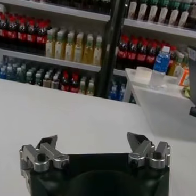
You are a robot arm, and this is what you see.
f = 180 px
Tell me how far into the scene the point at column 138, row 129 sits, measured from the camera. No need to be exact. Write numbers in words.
fifty-one centimetres
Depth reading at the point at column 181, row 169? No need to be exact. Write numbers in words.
forty centimetres
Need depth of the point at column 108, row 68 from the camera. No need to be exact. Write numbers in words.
one hundred twenty-four centimetres
